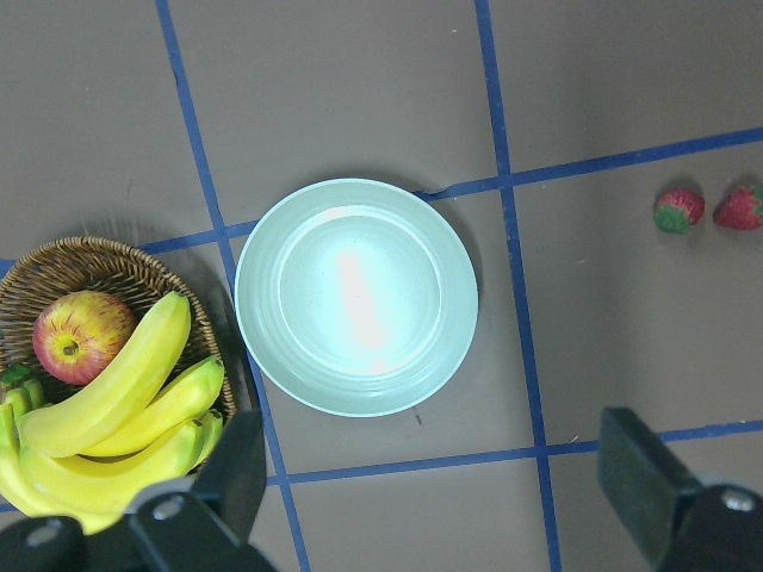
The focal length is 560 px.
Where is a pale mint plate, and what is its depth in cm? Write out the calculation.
Position in the image: (355, 297)
Endpoints: (235, 297), (477, 297)
Apparent span = 477 - 235 = 242 px
Actual span ~ 19.5 cm
Distance from the camera = focal length * actual span / apparent span = 560 * 19.5 / 242 = 45.1 cm
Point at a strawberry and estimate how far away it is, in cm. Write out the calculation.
Position in the image: (680, 207)
Endpoints: (655, 210), (703, 210)
Apparent span = 703 - 655 = 48 px
Actual span ~ 3.3 cm
Distance from the camera = focal length * actual span / apparent span = 560 * 3.3 / 48 = 38.5 cm
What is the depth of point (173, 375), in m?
0.464
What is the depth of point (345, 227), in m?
0.447
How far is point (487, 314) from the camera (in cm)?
46.1
